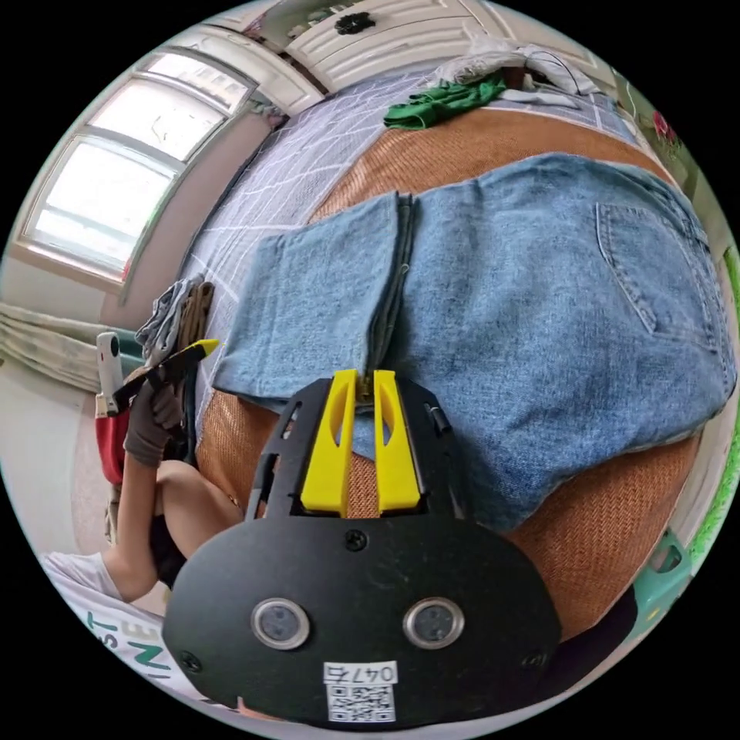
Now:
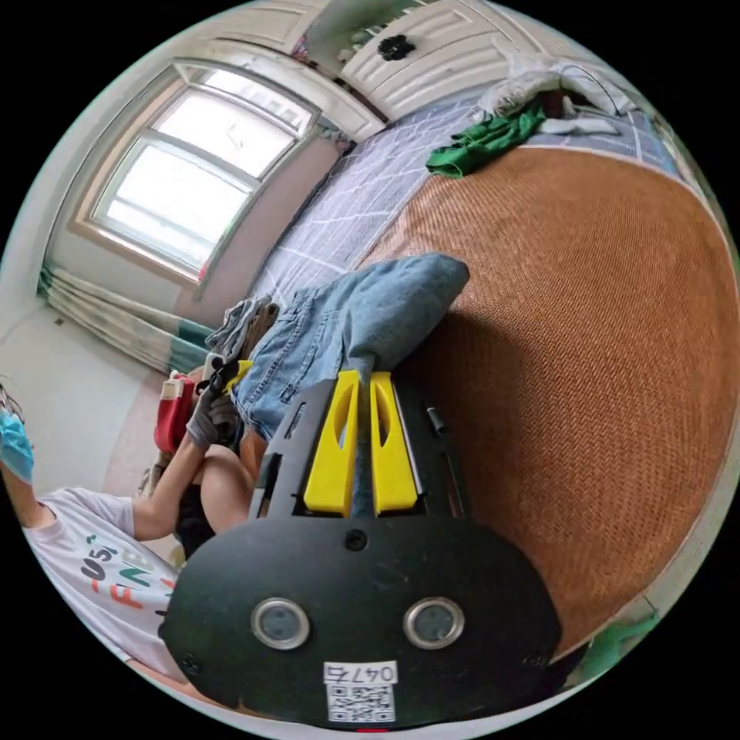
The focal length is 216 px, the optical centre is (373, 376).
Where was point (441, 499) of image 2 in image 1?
on the gripper
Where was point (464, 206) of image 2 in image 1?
[432, 151]
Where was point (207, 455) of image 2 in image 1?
[160, 477]
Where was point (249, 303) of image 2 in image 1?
[179, 285]
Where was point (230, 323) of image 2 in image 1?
[161, 311]
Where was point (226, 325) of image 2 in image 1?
[156, 315]
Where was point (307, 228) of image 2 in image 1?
[237, 203]
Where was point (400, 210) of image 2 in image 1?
[355, 161]
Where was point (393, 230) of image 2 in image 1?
[350, 178]
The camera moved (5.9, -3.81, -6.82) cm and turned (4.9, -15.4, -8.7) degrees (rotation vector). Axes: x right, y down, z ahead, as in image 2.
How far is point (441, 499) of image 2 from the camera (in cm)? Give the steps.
Match in image 1: it moves with the camera, so can't triangulate
Depth ≈ 6.0 cm
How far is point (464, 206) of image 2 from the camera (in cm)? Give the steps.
Match in image 1: (432, 151)
Lens distortion: too large to triangulate
Depth ≈ 29.7 cm
